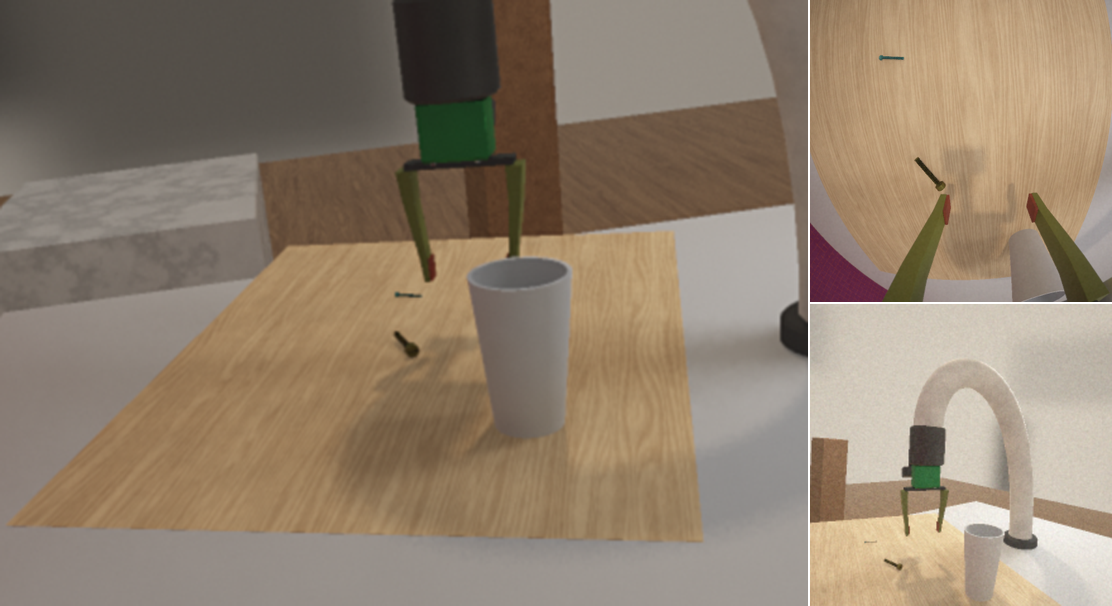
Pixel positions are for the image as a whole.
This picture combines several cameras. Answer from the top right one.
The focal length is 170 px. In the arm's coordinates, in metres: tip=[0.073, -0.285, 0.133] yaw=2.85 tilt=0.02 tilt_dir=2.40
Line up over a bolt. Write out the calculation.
Bolt: pixel (928, 171)
Spot straight below the gripper: (984, 166)
Offset right in the image ≈ -0.060 m
Offset up in the image ≈ -0.003 m
Image right, in the arm's axes = (cos(yaw), sin(yaw)) = (cos(2.85), sin(2.85)) = (-0.958, 0.287)
Image up, in the arm's axes = (-sin(yaw), cos(yaw)) = (-0.287, -0.958)
Move = offset right × image right + offset up × image up = -0.060 × (-0.958, 0.287) + (-0.003) × (-0.287, -0.958) = (0.058, -0.014) m
Target = tip + move = (0.073, -0.285) + (0.058, -0.014) = (0.131, -0.299) m
Distance to move = √(0.058² + (-0.014)²) = 0.060 m
Already lined up (within 0.02 m)? 0.060 ≥ 0.02, so no
